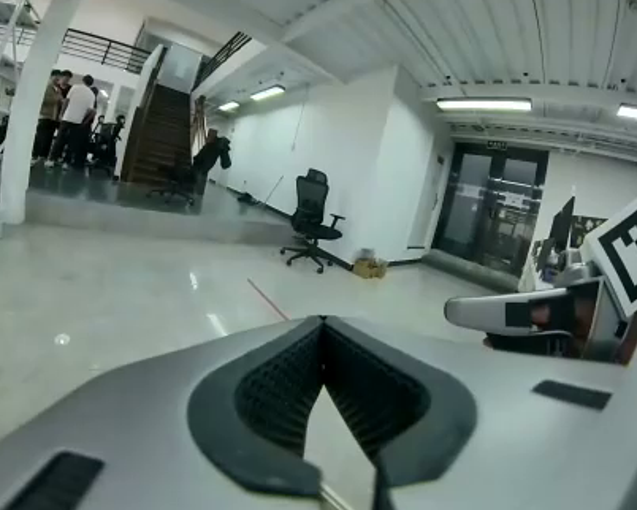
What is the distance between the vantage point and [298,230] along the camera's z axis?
2.740m

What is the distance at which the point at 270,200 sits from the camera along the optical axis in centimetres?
436.9

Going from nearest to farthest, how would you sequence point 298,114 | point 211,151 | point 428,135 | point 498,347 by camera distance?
1. point 498,347
2. point 211,151
3. point 428,135
4. point 298,114

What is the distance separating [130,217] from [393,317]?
2751mm

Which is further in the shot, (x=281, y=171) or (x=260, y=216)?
(x=281, y=171)

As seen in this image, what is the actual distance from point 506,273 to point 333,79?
14.410 ft

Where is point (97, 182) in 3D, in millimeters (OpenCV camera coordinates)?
(-3089, -846, 2501)

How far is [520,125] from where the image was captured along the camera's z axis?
2745 mm

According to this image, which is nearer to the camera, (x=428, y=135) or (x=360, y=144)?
(x=360, y=144)

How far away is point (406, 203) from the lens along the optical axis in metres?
3.446

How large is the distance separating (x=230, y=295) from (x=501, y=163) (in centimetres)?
486.0

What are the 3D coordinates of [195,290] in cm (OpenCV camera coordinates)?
(-89.4, 28.6, 166.8)

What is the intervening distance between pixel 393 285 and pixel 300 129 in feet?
9.747

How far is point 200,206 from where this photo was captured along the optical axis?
3.056 metres

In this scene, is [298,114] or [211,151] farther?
[298,114]

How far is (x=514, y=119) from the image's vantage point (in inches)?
103.58

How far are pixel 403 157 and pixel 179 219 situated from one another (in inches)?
117.85

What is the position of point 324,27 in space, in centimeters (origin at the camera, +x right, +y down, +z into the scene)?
(6.5, -254.0, 193.1)

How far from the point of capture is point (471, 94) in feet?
7.567

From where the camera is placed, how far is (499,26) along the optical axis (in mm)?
1202

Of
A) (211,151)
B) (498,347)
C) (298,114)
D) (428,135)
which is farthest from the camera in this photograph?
(298,114)

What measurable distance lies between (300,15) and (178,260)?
2.904m

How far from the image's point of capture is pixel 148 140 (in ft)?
13.600
